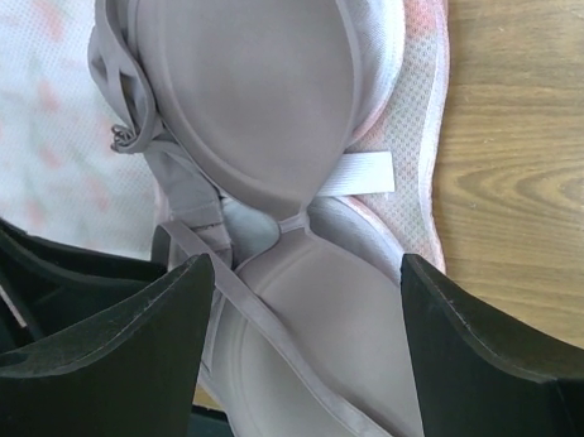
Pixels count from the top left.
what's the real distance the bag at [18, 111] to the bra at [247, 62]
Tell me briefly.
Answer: It comes to 208 mm.
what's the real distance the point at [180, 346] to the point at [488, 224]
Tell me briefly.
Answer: It comes to 194 mm.
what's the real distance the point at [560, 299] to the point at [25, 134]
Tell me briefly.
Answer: It comes to 367 mm.
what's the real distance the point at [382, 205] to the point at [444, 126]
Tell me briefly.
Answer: It comes to 52 mm.
